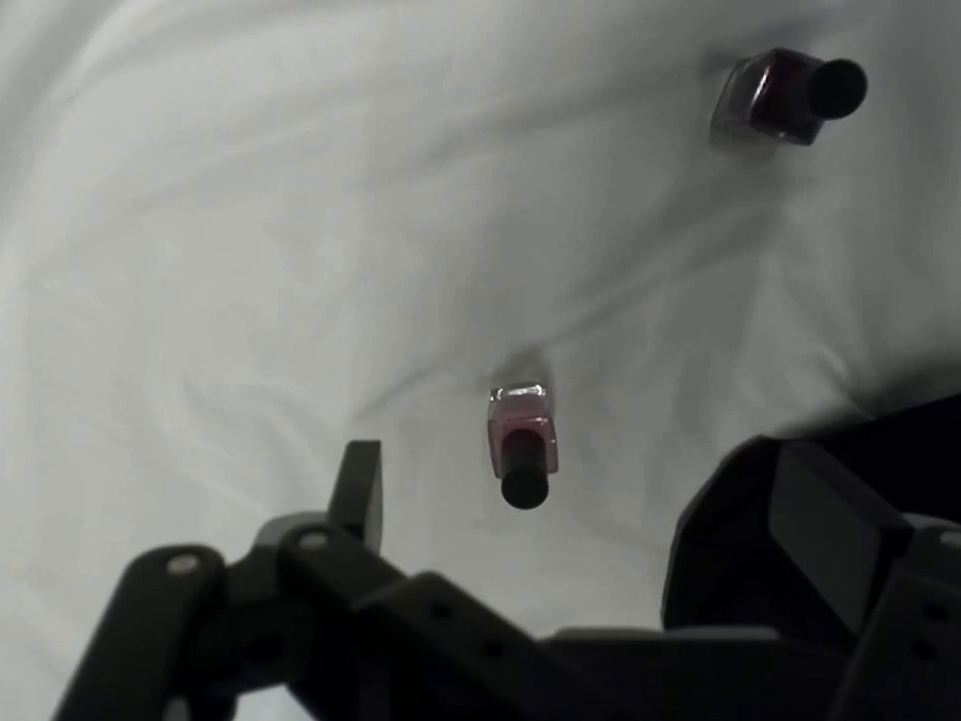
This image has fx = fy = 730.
Determine whether the dark plum bottle @ x=784, y=99 is wider than 15 mm. -> Yes
What's the spatial distance between the dark plum bottle @ x=784, y=99 and the pink nail polish bottle @ x=522, y=416? [millimetres] -> Approx. 146 mm
Say which is nearer to the lens: the dark plum bottle @ x=784, y=99 or the pink nail polish bottle @ x=522, y=416. -> The dark plum bottle
